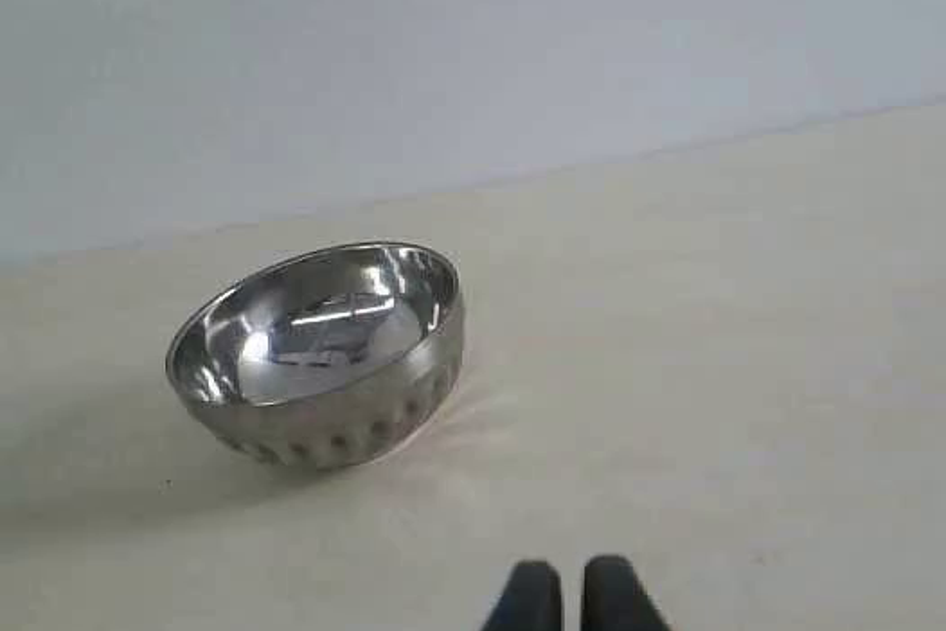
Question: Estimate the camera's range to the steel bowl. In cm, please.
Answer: 46.3 centimeters

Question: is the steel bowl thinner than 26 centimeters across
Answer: Yes

